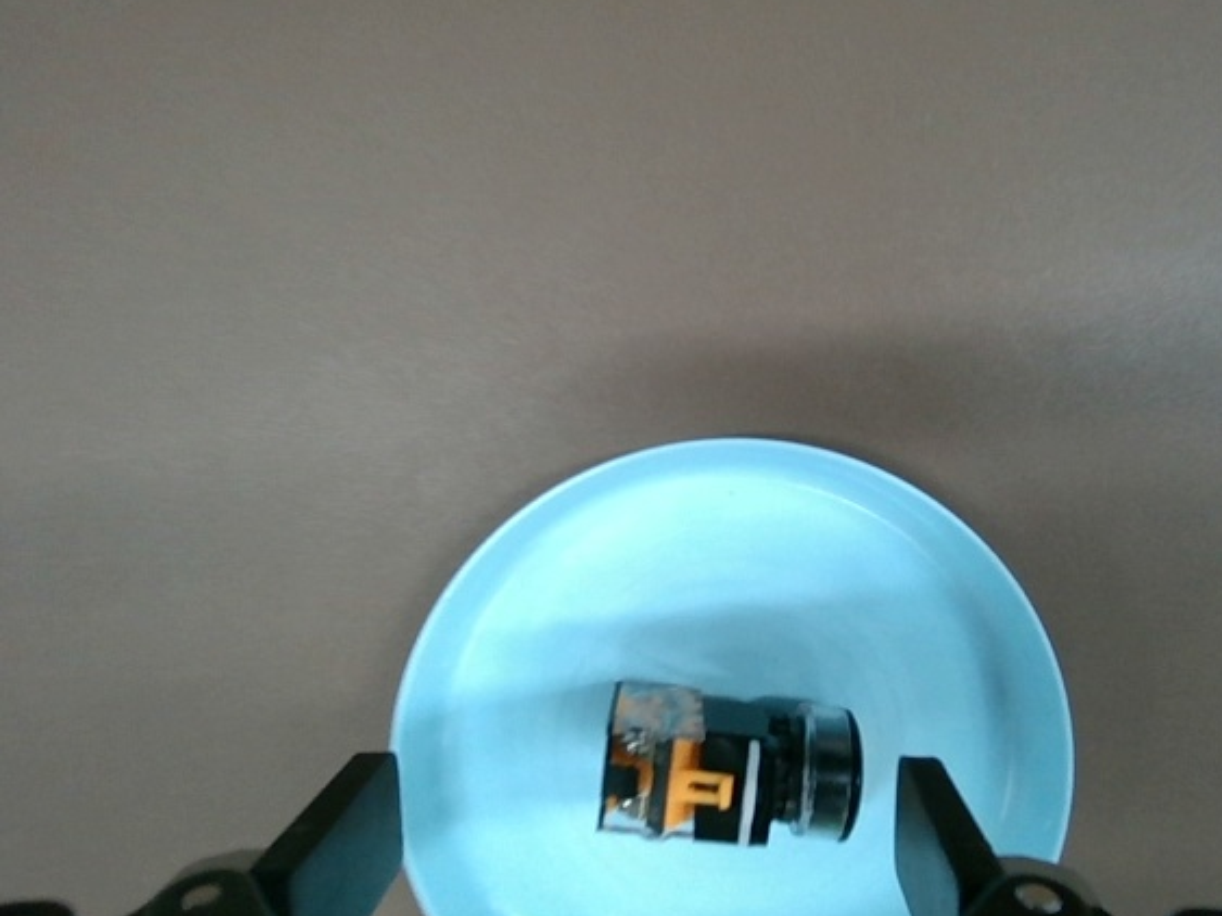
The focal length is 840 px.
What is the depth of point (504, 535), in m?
0.227
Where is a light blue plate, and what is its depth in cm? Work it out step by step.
Location: (726, 567)
Opposite edges: (396, 717), (1066, 717)
Size in the image = 1066 - 396 = 670 px
Real size ≈ 18.3 cm
Distance = focal length * real size / size in the image = 840 * 18.3 / 670 = 22.9 cm
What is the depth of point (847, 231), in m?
0.237
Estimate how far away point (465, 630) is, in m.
0.232
